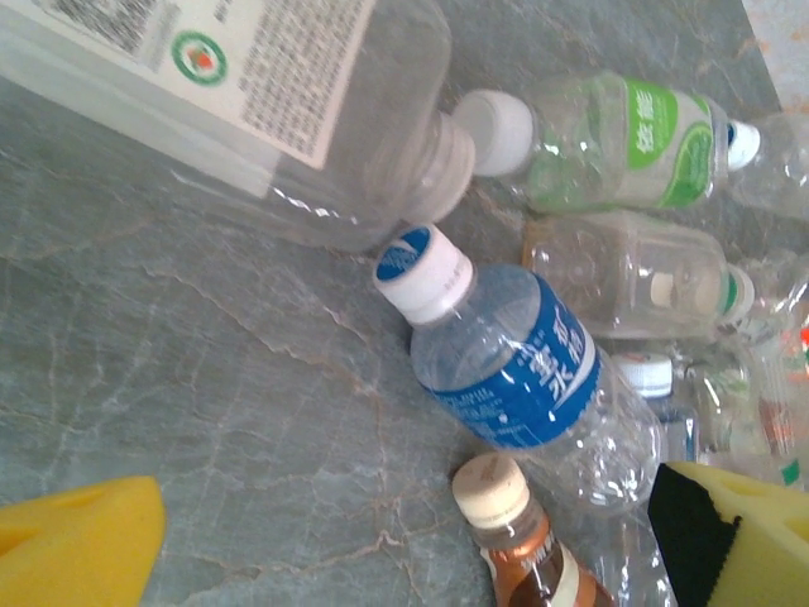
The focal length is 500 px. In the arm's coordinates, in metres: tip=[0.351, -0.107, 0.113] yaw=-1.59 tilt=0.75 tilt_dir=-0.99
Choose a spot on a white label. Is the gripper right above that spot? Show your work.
White label: pixel (250, 75)
Spot straight below the gripper: (233, 393)
Offset right in the picture ≈ -0.009 m, after correcting for the viewing angle (in raw pixels, the point is right of the landing spot)
Offset up in the picture ≈ 0.091 m
Picture right, in the arm's axes = (cos(yaw), sin(yaw)) = (cos(-1.59), sin(-1.59)) = (-0.019, -1.000)
Picture up, in the arm's axes = (-sin(yaw), cos(yaw)) = (1.000, -0.019)
Move = offset right * picture right + offset up * picture up = -0.009 * (-0.019, -1.000) + 0.091 * (1.000, -0.019) = (0.091, 0.007) m
Goal = tip + move = (0.351, -0.107) + (0.091, 0.007) = (0.442, -0.100) m
Distance to move = sqrt(0.091^2 + 0.007^2) = 0.091 m
Lined up (within 0.02 m)? 0.091 >= 0.02, so no
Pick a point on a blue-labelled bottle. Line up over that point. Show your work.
Blue-labelled bottle: pixel (501, 353)
Spot straight below the gripper: (233, 393)
Offset right in the picture ≈ 0.071 m
Offset up in the picture ≈ 0.013 m
Picture right, in the arm's axes = (cos(yaw), sin(yaw)) = (cos(-1.59), sin(-1.59)) = (-0.019, -1.000)
Picture up, in the arm's axes = (-sin(yaw), cos(yaw)) = (1.000, -0.019)
Move = offset right * picture right + offset up * picture up = 0.071 * (-0.019, -1.000) + 0.013 * (1.000, -0.019) = (0.012, -0.071) m
Goal = tip + move = (0.351, -0.107) + (0.012, -0.071) = (0.363, -0.178) m
Distance to move = sqrt(0.012^2 + (-0.071)^2) = 0.072 m
Lined up before moving (within 0.02 m)? 0.072 >= 0.02, so no
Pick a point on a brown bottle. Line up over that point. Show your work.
Brown bottle: pixel (535, 572)
Spot straight below the gripper: (233, 393)
Offset right in the picture ≈ 0.113 m
Offset up in the picture ≈ -0.089 m
Picture right, in the arm's axes = (cos(yaw), sin(yaw)) = (cos(-1.59), sin(-1.59)) = (-0.019, -1.000)
Picture up, in the arm's axes = (-sin(yaw), cos(yaw)) = (1.000, -0.019)
Move = offset right * picture right + offset up * picture up = 0.113 * (-0.019, -1.000) + (-0.089) * (1.000, -0.019) = (-0.091, -0.111) m
Goal = tip + move = (0.351, -0.107) + (-0.091, -0.111) = (0.260, -0.218) m
Distance to move = sqrt((-0.091)^2 + (-0.111)^2) = 0.144 m
Lined up before moving (within 0.02 m)? 0.144 >= 0.02, so no
